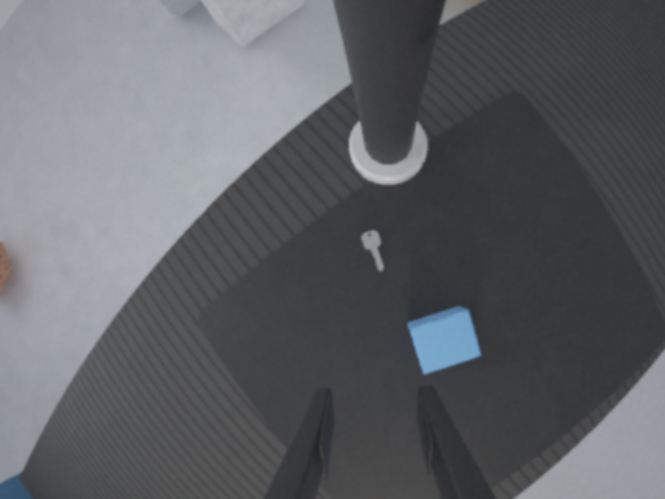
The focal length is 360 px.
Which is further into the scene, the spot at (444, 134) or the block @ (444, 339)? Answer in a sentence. Checking the spot at (444, 134) against the block @ (444, 339), the farther from the camera turns out to be the spot at (444, 134).
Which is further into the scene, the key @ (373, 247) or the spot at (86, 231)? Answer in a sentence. Checking the key @ (373, 247) against the spot at (86, 231), the farther from the camera turns out to be the spot at (86, 231).
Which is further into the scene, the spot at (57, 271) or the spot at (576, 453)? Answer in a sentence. Checking the spot at (57, 271) against the spot at (576, 453), the farther from the camera turns out to be the spot at (57, 271).
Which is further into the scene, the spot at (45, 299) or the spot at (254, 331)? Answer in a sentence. Checking the spot at (45, 299) against the spot at (254, 331), the farther from the camera turns out to be the spot at (45, 299).
